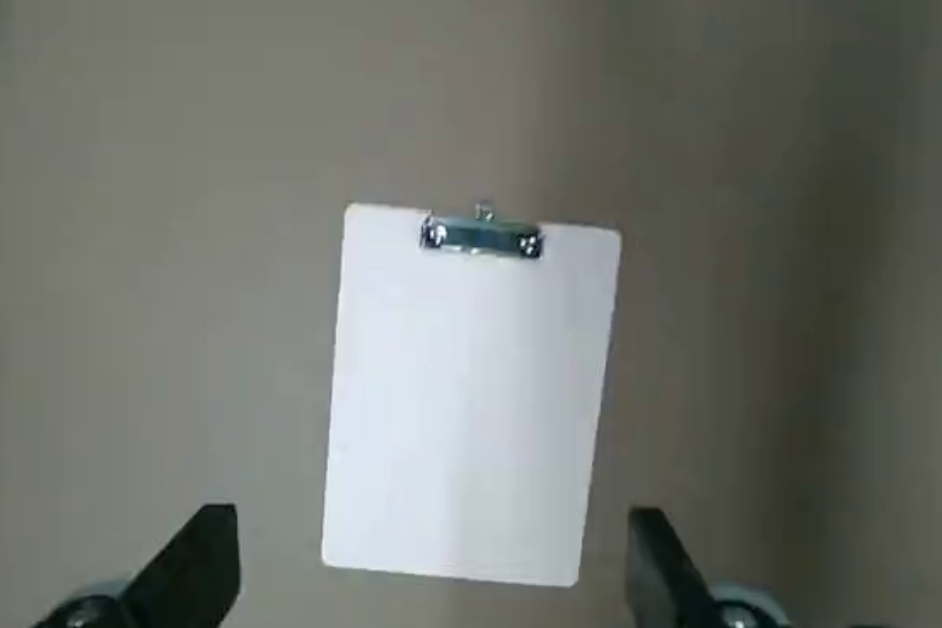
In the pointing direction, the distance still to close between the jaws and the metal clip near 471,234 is 382 millimeters.
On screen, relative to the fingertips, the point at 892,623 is lower.
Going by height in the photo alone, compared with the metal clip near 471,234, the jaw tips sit lower.
